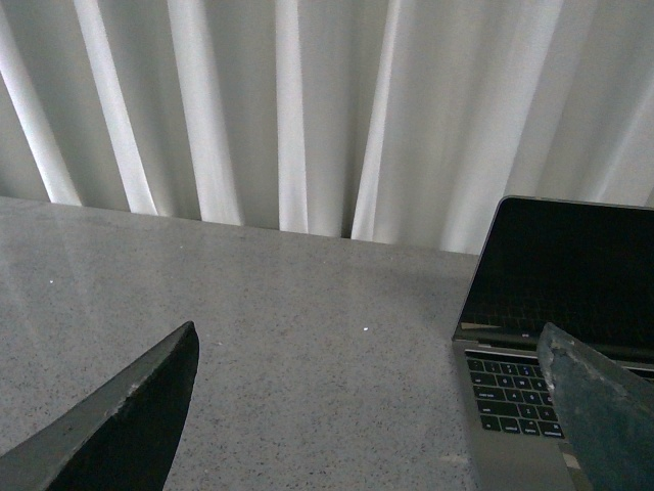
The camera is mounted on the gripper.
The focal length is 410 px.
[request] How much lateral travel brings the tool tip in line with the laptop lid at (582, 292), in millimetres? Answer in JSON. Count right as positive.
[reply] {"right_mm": 263}
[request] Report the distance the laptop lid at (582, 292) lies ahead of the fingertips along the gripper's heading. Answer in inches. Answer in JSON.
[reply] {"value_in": 10.7}
